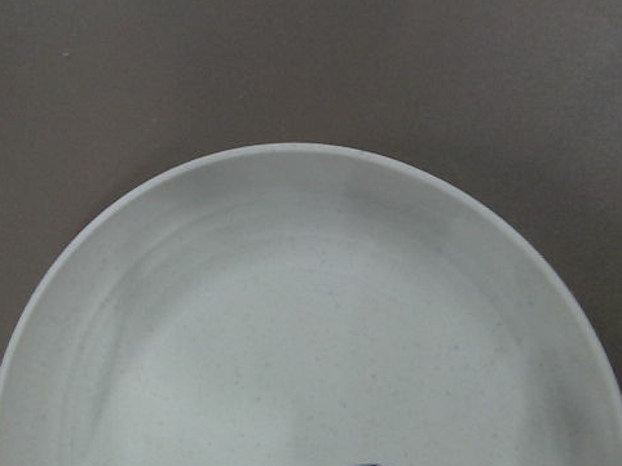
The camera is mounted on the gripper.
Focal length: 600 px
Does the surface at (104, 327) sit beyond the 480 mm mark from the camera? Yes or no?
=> no
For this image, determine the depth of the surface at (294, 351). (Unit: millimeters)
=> Roughly 207 mm.
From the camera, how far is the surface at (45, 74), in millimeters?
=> Estimated at 242 mm.
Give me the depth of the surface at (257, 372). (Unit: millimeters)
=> The depth is 209 mm.
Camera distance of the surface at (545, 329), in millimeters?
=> I'd estimate 185 mm.
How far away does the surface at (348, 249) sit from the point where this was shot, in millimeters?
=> 207 mm.
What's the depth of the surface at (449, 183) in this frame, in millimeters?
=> 205 mm from the camera.
